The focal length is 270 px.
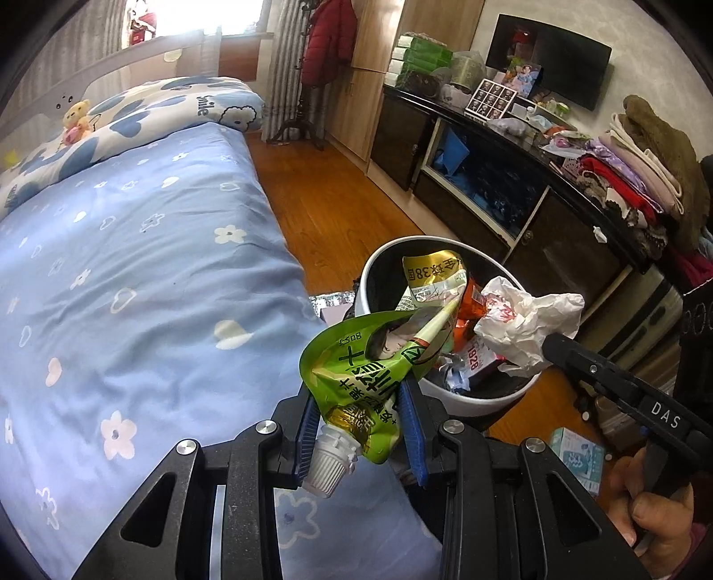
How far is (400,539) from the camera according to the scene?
160 mm

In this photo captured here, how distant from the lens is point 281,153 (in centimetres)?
170.8

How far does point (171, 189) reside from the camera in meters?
0.355

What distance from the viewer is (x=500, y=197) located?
0.897 m

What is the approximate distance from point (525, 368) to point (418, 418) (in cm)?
10.5

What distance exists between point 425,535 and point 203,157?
69.3 cm

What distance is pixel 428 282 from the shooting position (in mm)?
139

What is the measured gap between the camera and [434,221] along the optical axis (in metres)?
1.227

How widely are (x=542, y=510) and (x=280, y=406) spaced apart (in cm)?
8.8

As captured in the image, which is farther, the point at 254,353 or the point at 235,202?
the point at 235,202

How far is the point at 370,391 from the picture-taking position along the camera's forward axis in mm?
105

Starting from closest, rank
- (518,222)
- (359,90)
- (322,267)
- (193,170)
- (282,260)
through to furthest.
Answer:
(282,260) < (193,170) < (518,222) < (322,267) < (359,90)

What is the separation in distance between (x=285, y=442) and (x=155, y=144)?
905 millimetres

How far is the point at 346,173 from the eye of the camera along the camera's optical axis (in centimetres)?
161.9

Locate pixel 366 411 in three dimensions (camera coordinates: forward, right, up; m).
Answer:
(0.105, 0.003, -0.041)

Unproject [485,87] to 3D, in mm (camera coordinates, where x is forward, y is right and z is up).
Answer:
(985, 653, 1148)

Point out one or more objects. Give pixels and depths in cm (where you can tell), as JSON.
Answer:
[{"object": "small box", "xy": [579, 455]}, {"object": "dark cabinet", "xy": [512, 196], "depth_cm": 84.5}, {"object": "round bin", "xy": [370, 272], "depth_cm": 25.1}, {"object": "blue flowered sheet", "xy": [133, 290], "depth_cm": 21.5}, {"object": "crumpled green drink pouch", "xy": [365, 361], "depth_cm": 11.1}]

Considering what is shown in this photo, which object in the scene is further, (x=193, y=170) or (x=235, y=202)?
(x=193, y=170)
